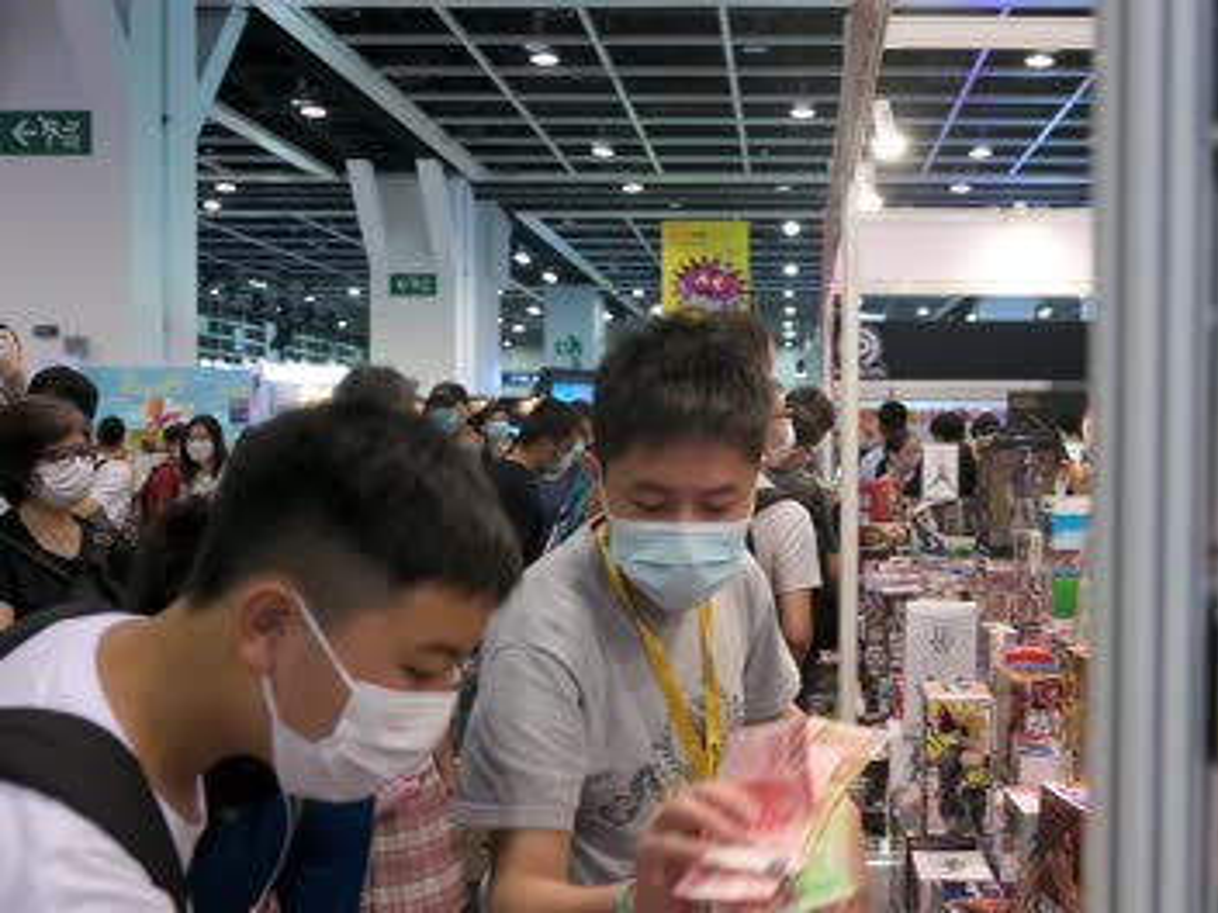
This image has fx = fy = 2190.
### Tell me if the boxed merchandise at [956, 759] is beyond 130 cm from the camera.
yep

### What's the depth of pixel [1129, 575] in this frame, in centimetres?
Pixel [1129, 575] sits about 169.0 cm away.

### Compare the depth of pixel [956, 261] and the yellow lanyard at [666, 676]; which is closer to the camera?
Closer: the yellow lanyard at [666, 676]

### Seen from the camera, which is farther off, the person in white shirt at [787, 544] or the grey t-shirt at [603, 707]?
Farther: the person in white shirt

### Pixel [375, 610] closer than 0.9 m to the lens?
nope

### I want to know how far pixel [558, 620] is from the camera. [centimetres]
Roughly 224.2 cm.

